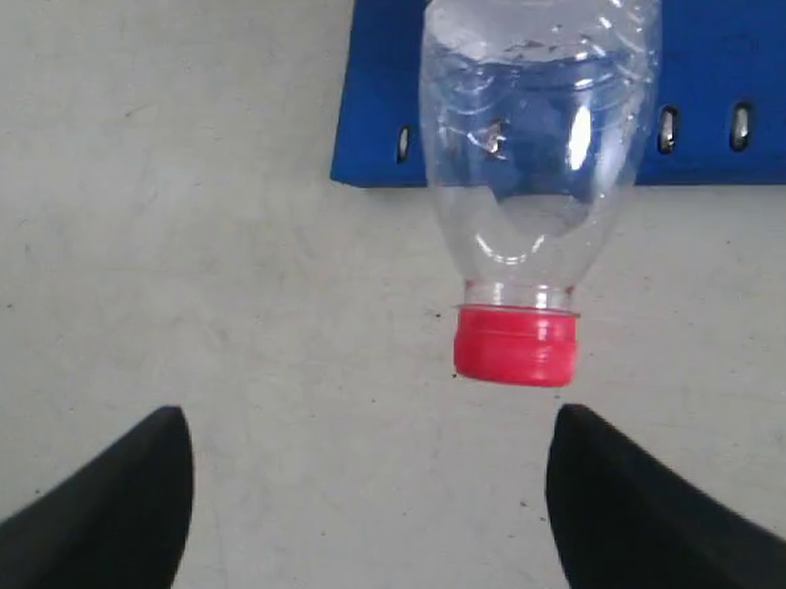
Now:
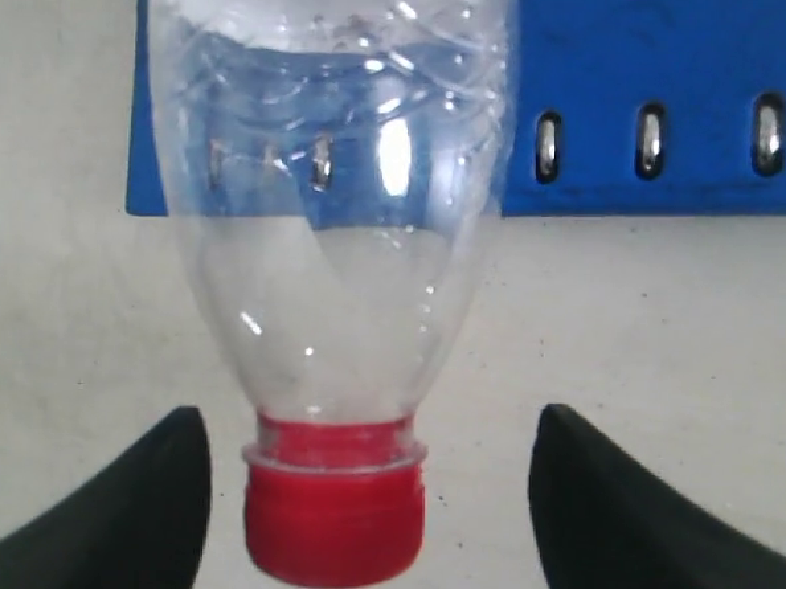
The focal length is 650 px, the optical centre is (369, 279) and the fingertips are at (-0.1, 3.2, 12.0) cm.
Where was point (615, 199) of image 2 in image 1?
[714, 164]
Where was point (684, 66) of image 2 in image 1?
[766, 77]
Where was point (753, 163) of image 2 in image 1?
out of view
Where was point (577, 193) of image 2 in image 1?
[688, 161]
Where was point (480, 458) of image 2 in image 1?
[593, 365]
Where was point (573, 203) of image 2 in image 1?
[685, 167]
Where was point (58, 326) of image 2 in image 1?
[245, 271]
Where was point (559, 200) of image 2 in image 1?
[675, 166]
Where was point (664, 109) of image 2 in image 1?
[752, 105]
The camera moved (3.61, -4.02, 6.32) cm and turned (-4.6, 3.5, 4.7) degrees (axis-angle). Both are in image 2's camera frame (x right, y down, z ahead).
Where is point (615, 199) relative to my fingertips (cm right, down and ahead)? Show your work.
Match in image 1: (714, 164)
Lens distortion: small
With the camera's turn undone = (714, 164) rotated by (4.6, -3.5, -4.7) degrees = (658, 87)
Parallax in y = 87 - 199 = -112 px
Pixels from centre = 87 - 279 = -192 px
Depth = (focal length · move down - pixels from centre · move ahead) / parallax = (650 · (-4.02) - (-192) · 6.32) / (-112) = (-2613 - (-1213.44)) / (-112) = -1399.56 / (-112) = 12.5 cm
Right of the camera = (x - centre x) · depth / focal length = (615 - 369) · 12.5 / 650 = 4.7 cm
Down from the camera = (y - centre y) · depth / focal length = (199 - 279) · 12.5 / 650 = -1.5 cm
From the fingertips = (right, down, depth) - fingertips = (4.7, -1.5, 12.5) - (-0.1, 3.2, 12.0) = (4.8, -4.7, 0.5) cm
Between the fingers? no
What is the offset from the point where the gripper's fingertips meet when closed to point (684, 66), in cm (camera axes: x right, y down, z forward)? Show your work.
Match in image 1: (766, 77)
Lens distortion: small
With the camera's turn undone = (766, 77) rotated by (4.6, -3.5, -4.7) degrees = (705, -4)
Parallax in y = -4 - 66 = -70 px
Pixels from centre = -4 - 279 = -283 px
Depth = (focal length · move down - pixels from centre · move ahead) / parallax = (650 · (-4.02) - (-283) · 6.32) / (-70) = (-2613 - (-1788.56)) / (-70) = -824.44 / (-70) = 11.8 cm
Right of the camera = (x - centre x) · depth / focal length = (684 - 369) · 11.8 / 650 = 5.7 cm
Down from the camera = (y - centre y) · depth / focal length = (66 - 279) · 11.8 / 650 = -3.9 cm
From the fingertips = (right, down, depth) - fingertips = (5.7, -3.9, 11.8) - (-0.1, 3.2, 12.0) = (5.8, -7.1, -0.2) cm
Between the fingers? no
